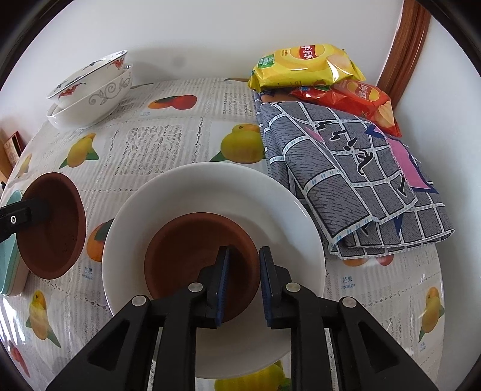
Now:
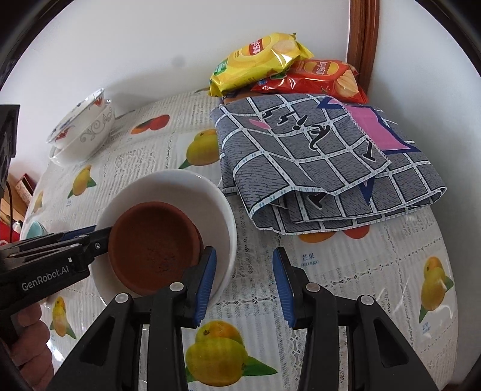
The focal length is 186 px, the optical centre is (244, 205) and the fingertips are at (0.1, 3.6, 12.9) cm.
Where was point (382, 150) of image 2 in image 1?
[411, 187]
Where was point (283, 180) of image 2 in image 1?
[364, 207]
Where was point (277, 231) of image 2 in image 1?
[338, 256]
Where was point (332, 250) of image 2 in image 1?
[365, 275]
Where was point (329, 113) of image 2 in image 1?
[373, 141]
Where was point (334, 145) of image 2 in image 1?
[376, 173]
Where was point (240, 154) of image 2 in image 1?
[316, 167]
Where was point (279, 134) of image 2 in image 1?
[332, 151]
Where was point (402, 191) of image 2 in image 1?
[423, 227]
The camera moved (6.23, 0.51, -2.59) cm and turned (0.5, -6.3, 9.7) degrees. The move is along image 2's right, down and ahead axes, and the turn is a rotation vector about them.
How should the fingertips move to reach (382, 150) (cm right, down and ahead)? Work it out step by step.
In image 1: (411, 187)
Lens distortion: too large to triangulate
Estimated depth ≈ 16.7 cm
Right of the camera ≈ 16.3 cm
Down from the camera ≈ -6.4 cm
From the fingertips = (right, down, depth) − fingertips = (16.3, -6.4, 16.7) − (0.1, 3.6, 12.9) = (16.2, -10.0, 3.8) cm
Between the fingers? no
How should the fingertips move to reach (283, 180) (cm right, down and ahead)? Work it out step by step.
In image 1: (364, 207)
Lens distortion: too large to triangulate
Estimated depth ≈ 12.0 cm
Right of the camera = (x − centre x) × depth ÷ focal length = (283 − 244) × 12.0 ÷ 186 = 2.5 cm
Down from the camera = (y − centre y) × depth ÷ focal length = (180 − 205) × 12.0 ÷ 186 = -1.6 cm
From the fingertips = (right, down, depth) − fingertips = (2.5, -1.6, 12.0) − (0.1, 3.6, 12.9) = (2.4, -5.2, -0.9) cm
Between the fingers? no
